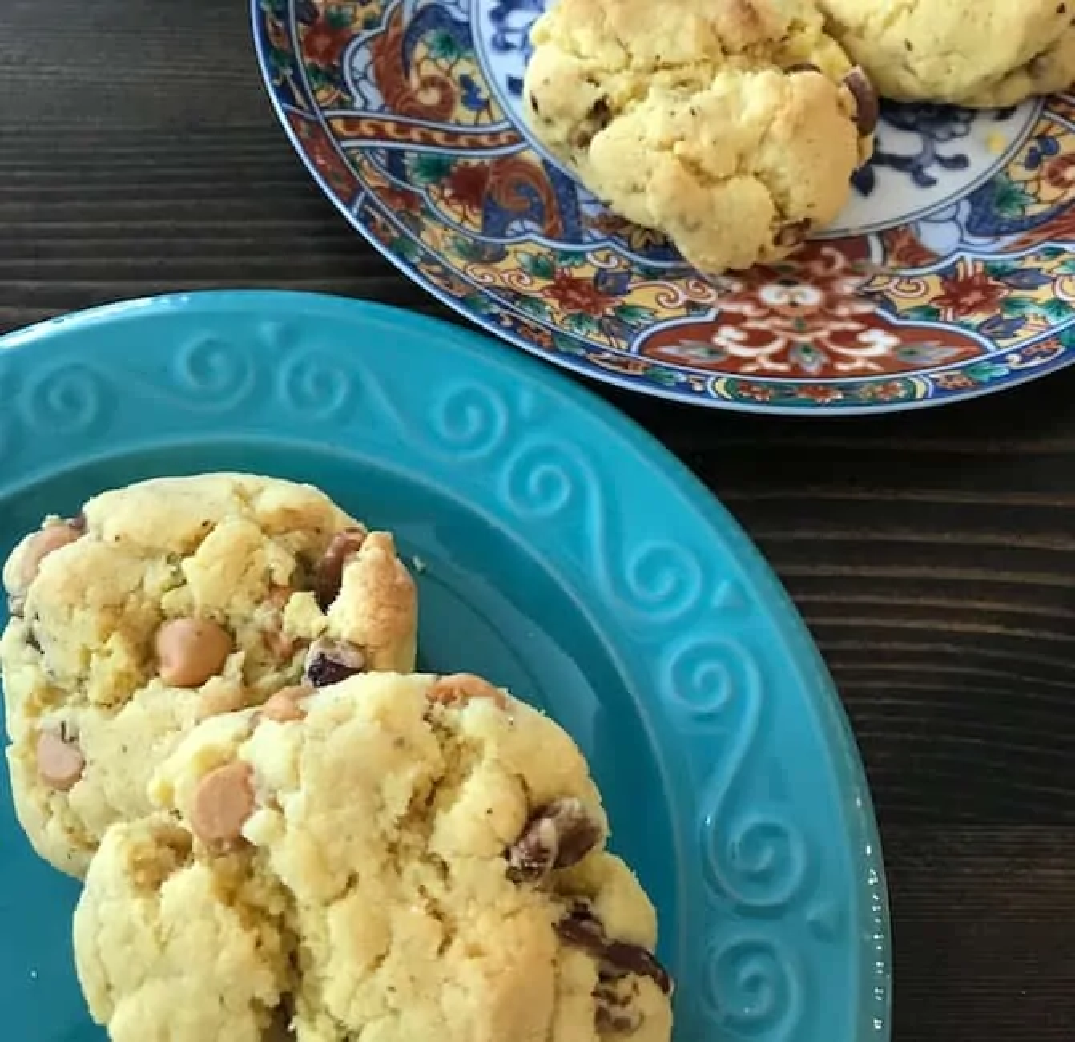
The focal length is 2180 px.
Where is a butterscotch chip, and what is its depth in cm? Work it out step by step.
Position in the image: (223, 805)
Edge pixels: (207, 844), (239, 762)
Size in the image = √((239 - 207)² + (844 - 762)²) = 88 px
Actual size ≈ 1.1 cm
Depth = focal length · actual size / size in the image = 2180 · 1.1 / 88 = 27.2 cm
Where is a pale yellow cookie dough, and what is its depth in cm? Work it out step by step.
Position in the image: (372, 880)
Edge pixels: (88, 880), (636, 880)
Size in the image = 636 - 88 = 548 px
Actual size ≈ 6.7 cm
Depth = focal length · actual size / size in the image = 2180 · 6.7 / 548 = 26.7 cm
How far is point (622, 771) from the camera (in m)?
0.312
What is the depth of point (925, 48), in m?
0.364
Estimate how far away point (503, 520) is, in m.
0.325
